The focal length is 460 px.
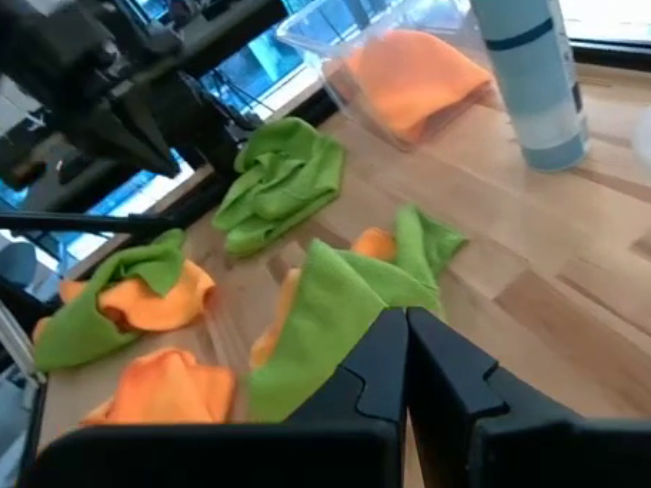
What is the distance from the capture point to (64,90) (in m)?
0.372

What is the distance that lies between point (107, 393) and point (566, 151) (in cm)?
52.9

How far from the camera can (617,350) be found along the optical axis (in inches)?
10.50

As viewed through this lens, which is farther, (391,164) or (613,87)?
(391,164)

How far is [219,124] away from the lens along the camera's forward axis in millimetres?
687

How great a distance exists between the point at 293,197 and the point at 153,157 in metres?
0.190

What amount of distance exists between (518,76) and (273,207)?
12.25 inches

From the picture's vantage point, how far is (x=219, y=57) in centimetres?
100.0

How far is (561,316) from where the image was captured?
0.302 meters

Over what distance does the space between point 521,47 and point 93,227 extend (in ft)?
2.000

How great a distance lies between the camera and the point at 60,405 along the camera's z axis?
0.564 metres

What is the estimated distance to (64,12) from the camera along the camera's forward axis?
0.348 metres

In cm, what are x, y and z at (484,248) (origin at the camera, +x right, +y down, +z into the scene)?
(13.4, 0.4, 37.9)

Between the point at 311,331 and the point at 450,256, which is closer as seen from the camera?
the point at 311,331

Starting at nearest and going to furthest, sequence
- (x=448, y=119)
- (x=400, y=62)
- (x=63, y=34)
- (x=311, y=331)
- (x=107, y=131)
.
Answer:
(x=311, y=331), (x=63, y=34), (x=107, y=131), (x=400, y=62), (x=448, y=119)

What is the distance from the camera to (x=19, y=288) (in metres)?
0.687

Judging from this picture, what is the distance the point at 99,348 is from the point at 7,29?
1.161 feet

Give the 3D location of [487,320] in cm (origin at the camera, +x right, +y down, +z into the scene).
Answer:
(12.0, 5.6, 33.2)

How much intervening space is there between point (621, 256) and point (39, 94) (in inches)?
17.69

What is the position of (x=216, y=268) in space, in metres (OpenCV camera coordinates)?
(-0.135, 0.031, 0.594)

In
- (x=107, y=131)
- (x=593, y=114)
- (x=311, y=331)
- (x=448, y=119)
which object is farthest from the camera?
(x=448, y=119)

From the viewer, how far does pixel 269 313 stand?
476 mm

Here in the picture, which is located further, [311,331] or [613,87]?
[613,87]
